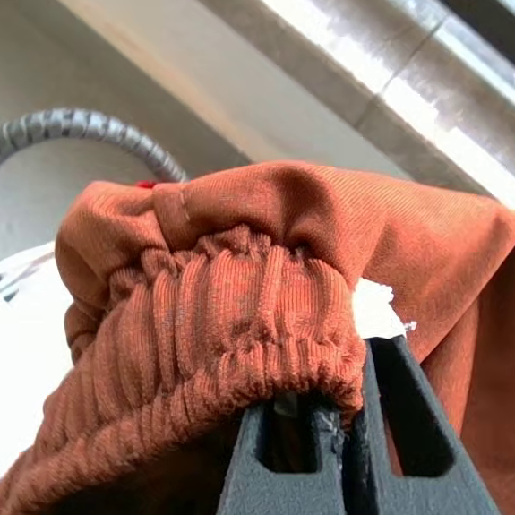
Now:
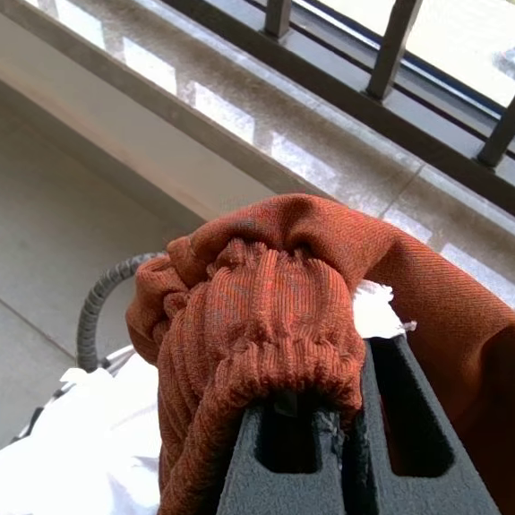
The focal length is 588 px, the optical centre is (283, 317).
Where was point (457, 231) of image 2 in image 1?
[479, 115]
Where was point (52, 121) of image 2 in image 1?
out of view
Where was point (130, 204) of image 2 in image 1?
[40, 39]
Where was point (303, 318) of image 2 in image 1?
moved
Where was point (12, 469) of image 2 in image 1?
out of view
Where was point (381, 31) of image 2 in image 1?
out of view
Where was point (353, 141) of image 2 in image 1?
out of view
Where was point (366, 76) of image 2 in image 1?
out of view
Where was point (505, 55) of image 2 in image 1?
out of view
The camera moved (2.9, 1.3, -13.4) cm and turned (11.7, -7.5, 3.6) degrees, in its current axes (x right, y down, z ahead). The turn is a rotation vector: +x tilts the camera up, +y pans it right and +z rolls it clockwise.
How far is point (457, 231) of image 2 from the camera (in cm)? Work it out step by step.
Match in image 1: (479, 115)
Lens distortion: small
With the camera's turn undone = (479, 115) rotated by (-11.7, 7.5, -3.6) degrees = (547, 221)
Disparity in x = 547 − 457 = 90 px
Pixels from centre = 547 − 283 = 264 px
Depth = (focal length × move right − pixels from centre × move ahead) / disparity = (588 × 2.9 − 264 × (-13.4)) / 90 = (1705.2 − (-3537.6)) / 90 = 5242.8 / 90 = 58.3 cm
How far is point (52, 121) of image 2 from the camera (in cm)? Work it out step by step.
Match in image 1: out of view, so can't triangulate
Estimated depth ≈ 87.0 cm
